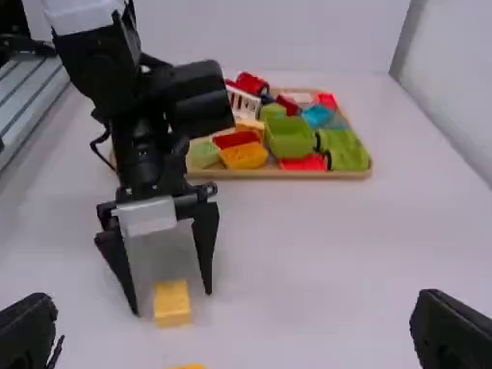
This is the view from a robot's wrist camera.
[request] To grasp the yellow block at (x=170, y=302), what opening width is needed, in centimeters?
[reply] 3.1 cm
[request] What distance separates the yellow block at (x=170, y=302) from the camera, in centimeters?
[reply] 34.1 cm
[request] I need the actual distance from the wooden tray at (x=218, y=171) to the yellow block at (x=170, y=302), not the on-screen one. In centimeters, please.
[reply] 21.0 cm
